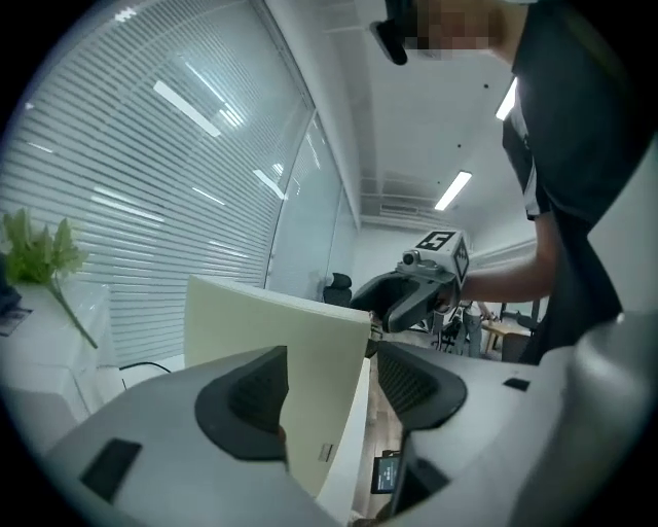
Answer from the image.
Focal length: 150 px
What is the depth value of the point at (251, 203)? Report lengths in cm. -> It's 63.2 centimetres away.
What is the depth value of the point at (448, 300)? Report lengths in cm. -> It's 18.2 centimetres away.
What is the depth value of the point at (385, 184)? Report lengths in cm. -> It's 286.0 centimetres away.
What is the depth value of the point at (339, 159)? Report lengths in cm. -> It's 151.5 centimetres away.
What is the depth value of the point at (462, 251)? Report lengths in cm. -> It's 19.6 centimetres away.
